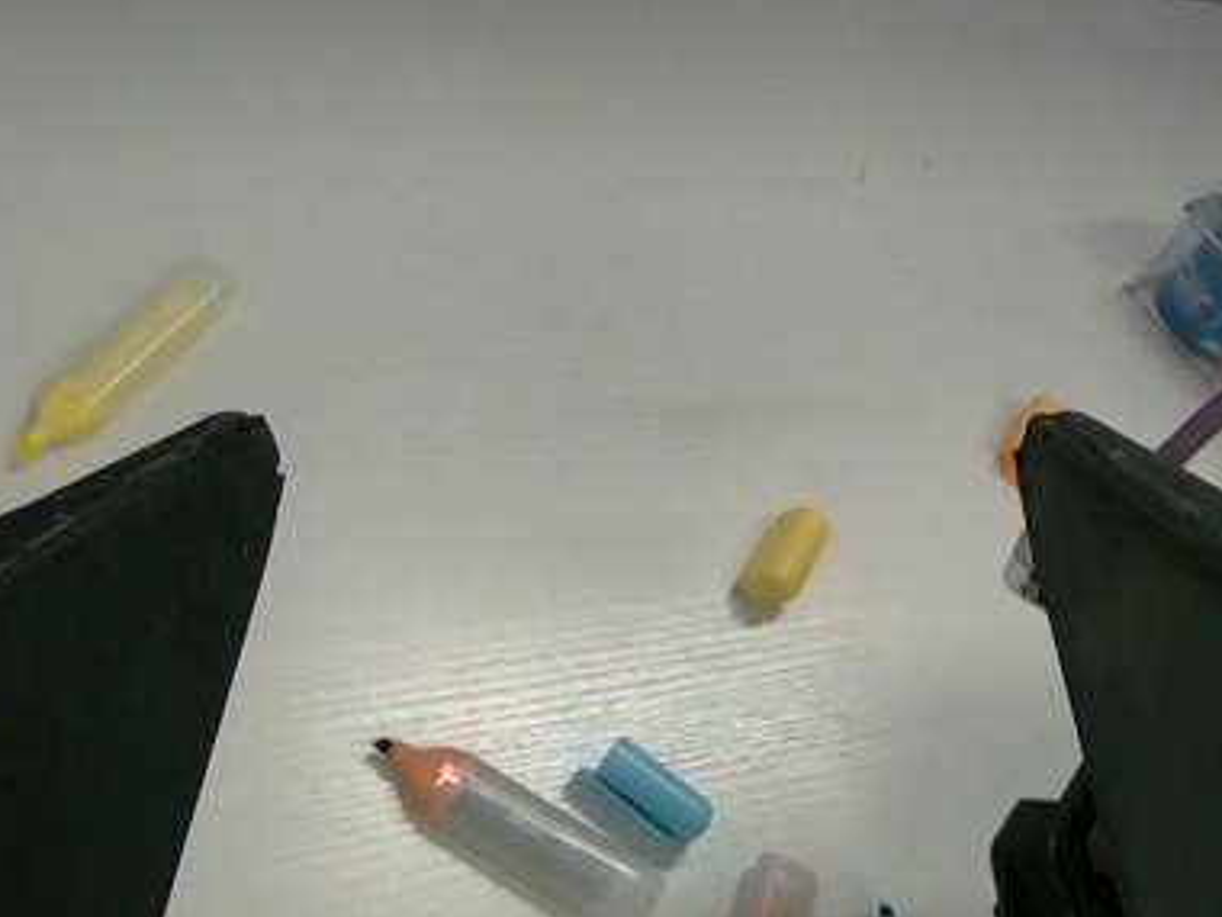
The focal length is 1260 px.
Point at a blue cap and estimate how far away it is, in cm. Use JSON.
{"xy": [631, 777], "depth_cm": 41.0}
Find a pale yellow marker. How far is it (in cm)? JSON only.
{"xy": [175, 313], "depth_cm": 46.3}
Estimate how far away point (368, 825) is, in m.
0.386
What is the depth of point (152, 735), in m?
0.118
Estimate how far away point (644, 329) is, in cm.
54.7
